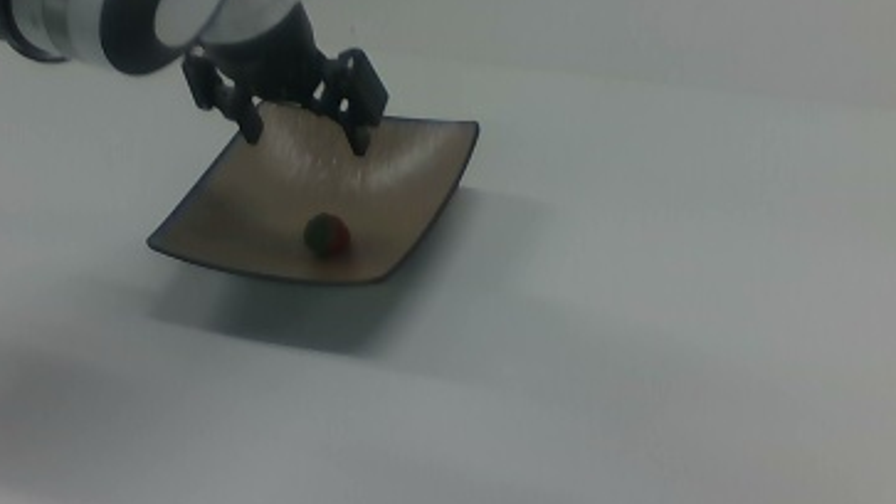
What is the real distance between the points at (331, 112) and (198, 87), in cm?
10.8
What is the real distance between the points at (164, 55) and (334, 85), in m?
0.221
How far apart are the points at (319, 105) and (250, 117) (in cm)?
9.4
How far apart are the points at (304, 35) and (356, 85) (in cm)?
5.1
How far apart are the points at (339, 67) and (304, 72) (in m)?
0.026
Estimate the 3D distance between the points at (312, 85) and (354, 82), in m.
0.035
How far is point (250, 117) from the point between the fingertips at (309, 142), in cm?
5.0
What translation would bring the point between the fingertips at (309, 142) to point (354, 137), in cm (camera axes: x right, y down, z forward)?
3.3, -0.4, -4.6
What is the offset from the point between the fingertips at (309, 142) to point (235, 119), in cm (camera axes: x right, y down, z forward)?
-5.7, -1.7, -1.2
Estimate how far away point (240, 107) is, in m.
1.122
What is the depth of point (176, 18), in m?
0.897
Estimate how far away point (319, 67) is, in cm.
107.0
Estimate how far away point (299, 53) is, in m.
1.049
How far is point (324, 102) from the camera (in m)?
1.090
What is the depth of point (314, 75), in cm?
106.8
